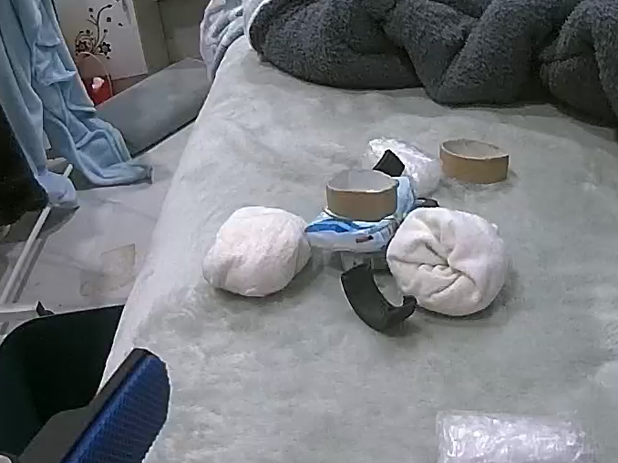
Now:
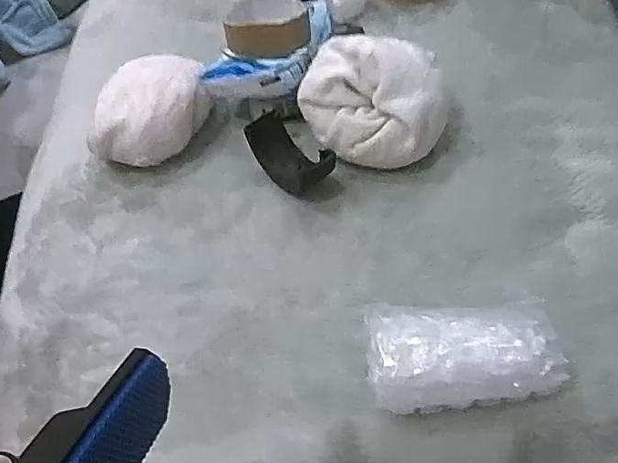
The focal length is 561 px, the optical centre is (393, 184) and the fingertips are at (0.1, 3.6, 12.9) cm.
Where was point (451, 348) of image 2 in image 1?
[505, 439]
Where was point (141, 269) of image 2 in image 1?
[246, 377]
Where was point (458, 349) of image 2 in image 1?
[511, 440]
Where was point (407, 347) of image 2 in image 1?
[472, 437]
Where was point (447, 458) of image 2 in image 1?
out of view
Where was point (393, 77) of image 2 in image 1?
[465, 243]
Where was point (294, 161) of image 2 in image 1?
[380, 305]
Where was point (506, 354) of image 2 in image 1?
[547, 445]
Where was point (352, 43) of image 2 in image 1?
[433, 214]
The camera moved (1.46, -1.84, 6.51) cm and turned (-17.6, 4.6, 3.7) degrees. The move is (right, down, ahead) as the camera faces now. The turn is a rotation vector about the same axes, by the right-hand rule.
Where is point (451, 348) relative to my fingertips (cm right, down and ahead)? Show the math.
In image 1: (505, 439)
Lens distortion: too large to triangulate
Depth by eye ≈ 17.3 cm
Right of the camera = (x - centre x) × depth / focal length = (451 - 393) × 17.3 / 561 = 1.8 cm
Down from the camera = (y - centre y) × depth / focal length = (348 - 184) × 17.3 / 561 = 5.1 cm
Offset = (right, down, depth) - fingertips = (1.8, 5.1, 17.3) - (0.1, 3.6, 12.9) = (1.7, 1.5, 4.4) cm
If I closed now, would that point be between the fingertips? no
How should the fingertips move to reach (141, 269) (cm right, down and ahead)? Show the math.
In image 1: (246, 377)
Lens distortion: too large to triangulate
Depth by eye ≈ 23.8 cm
Right of the camera ≈ -11.6 cm
Down from the camera ≈ 3.9 cm
Offset = (right, down, depth) - fingertips = (-11.6, 3.9, 23.8) - (0.1, 3.6, 12.9) = (-11.7, 0.3, 10.9) cm
If I closed now, would that point be between the fingertips? no
